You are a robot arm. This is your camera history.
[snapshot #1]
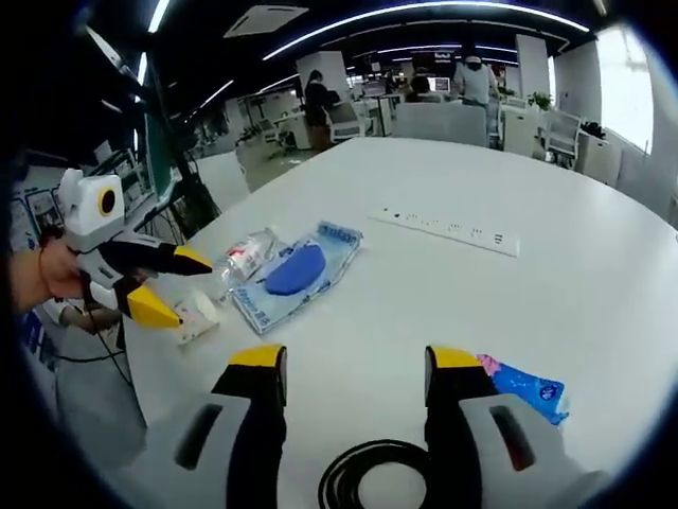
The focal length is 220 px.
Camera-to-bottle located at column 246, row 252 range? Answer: 33.6 cm
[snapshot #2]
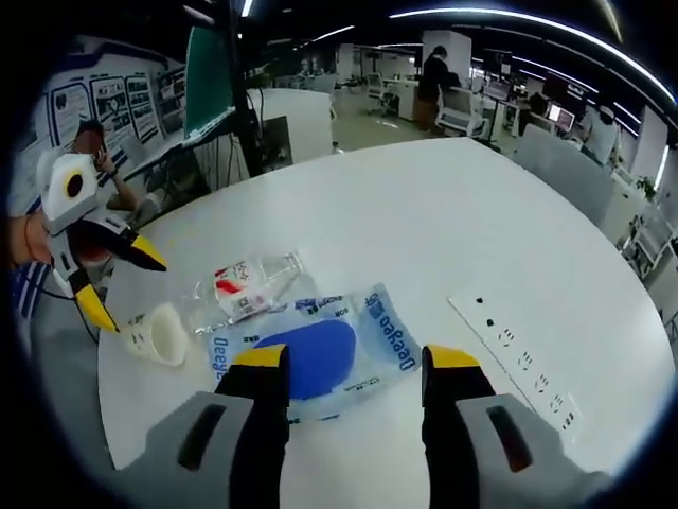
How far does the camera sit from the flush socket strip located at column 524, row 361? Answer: 17.7 cm
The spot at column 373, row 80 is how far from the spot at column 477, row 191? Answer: 459.7 cm
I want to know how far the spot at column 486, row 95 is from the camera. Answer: 223.0 cm
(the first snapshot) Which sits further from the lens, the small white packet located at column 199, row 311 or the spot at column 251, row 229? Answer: the spot at column 251, row 229
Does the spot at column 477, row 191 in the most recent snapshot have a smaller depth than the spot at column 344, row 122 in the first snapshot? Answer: yes
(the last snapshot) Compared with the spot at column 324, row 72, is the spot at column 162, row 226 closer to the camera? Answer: yes
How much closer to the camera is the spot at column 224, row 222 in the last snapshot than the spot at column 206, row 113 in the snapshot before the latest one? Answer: 320.7 cm
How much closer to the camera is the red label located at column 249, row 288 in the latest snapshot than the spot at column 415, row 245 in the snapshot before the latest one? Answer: 14.5 cm
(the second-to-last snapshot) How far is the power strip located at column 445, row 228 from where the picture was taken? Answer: 37.0 cm
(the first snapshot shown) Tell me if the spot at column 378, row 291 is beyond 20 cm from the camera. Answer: yes
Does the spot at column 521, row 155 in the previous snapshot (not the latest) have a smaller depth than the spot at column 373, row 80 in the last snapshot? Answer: yes
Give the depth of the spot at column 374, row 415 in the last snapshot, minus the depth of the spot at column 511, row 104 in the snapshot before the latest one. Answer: -229.0 cm
